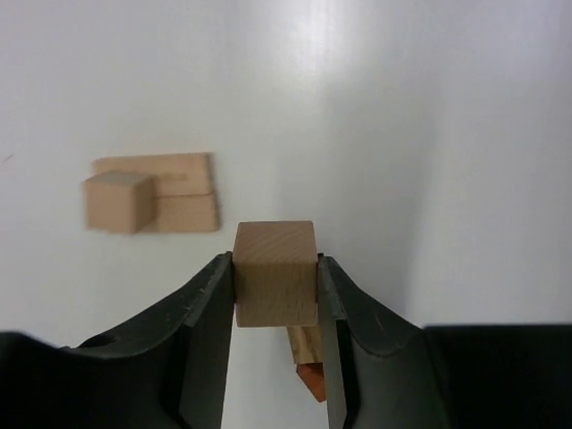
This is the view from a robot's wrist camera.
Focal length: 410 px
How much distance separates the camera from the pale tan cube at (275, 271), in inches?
5.3 in
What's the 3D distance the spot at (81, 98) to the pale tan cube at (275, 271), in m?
0.202 m
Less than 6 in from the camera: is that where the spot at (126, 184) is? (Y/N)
N
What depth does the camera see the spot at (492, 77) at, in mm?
226 mm
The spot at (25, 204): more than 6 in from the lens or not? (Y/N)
Y
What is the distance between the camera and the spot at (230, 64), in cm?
24.3 cm
